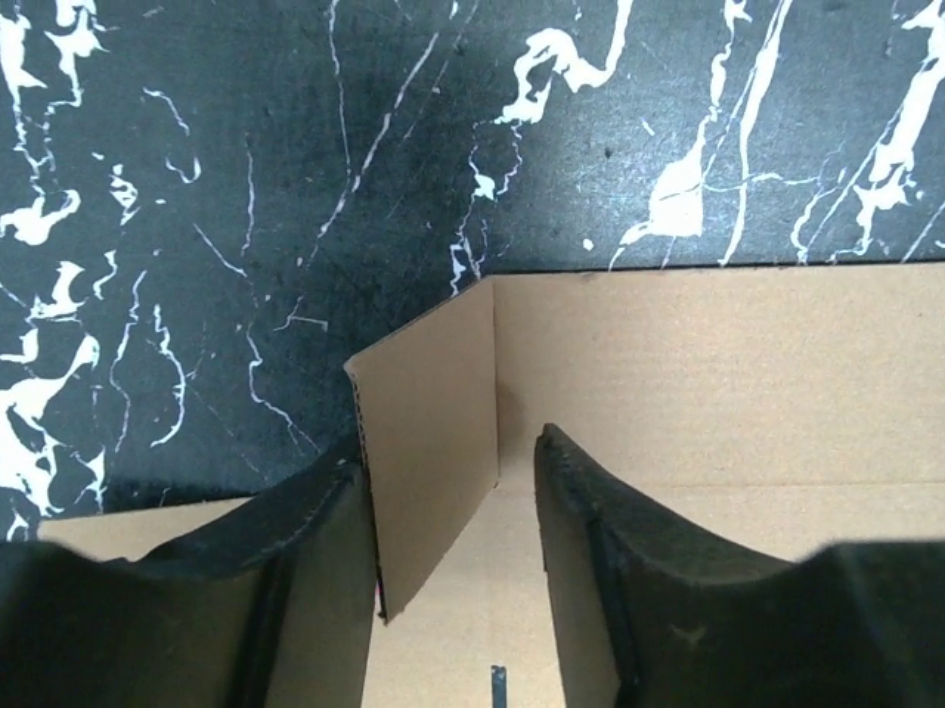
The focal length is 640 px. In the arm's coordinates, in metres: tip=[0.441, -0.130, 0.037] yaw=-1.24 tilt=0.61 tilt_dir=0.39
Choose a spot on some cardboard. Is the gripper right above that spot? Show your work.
Cardboard: at (827, 404)
Where the gripper would land: (459, 435)
Offset right in the picture ≈ 0.093 m
Offset up in the picture ≈ 0.003 m
Picture right, in the arm's axes = (cos(yaw), sin(yaw)) = (cos(-1.24), sin(-1.24)) = (0.325, -0.946)
Picture up, in the arm's axes = (-sin(yaw), cos(yaw)) = (0.946, 0.325)
Move = offset right · picture right + offset up · picture up = 0.093 · (0.325, -0.946) + 0.003 · (0.946, 0.325) = (0.033, -0.087) m
Goal = tip + move = (0.441, -0.130) + (0.033, -0.087) = (0.474, -0.217) m
Length of the move = √(0.033² + (-0.087)²) = 0.093 m
Lined up (within 0.02 m)? 0.093 ≥ 0.02, so no
